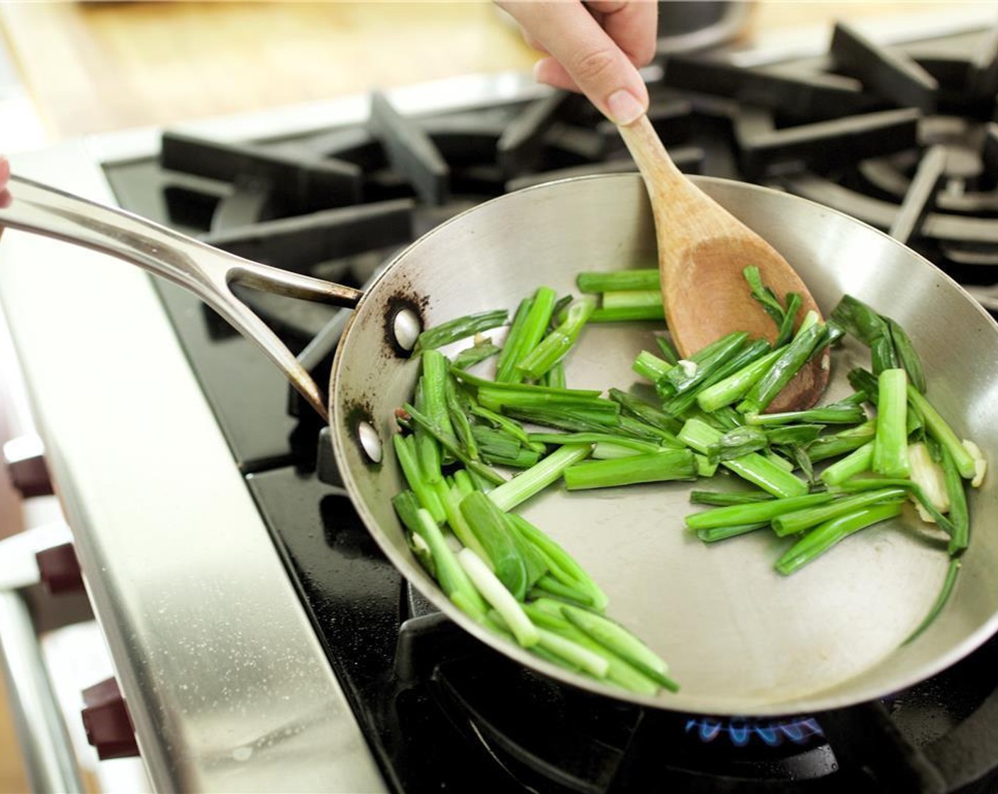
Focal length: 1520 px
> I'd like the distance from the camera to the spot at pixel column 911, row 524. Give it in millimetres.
566 millimetres
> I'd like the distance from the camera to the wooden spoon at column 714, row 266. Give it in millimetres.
629 millimetres
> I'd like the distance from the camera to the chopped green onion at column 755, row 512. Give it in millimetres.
553 millimetres
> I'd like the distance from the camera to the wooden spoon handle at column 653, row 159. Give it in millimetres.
627 millimetres
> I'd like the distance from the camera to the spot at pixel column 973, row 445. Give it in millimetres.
581 millimetres
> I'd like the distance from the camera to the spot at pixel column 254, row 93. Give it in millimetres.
836 millimetres
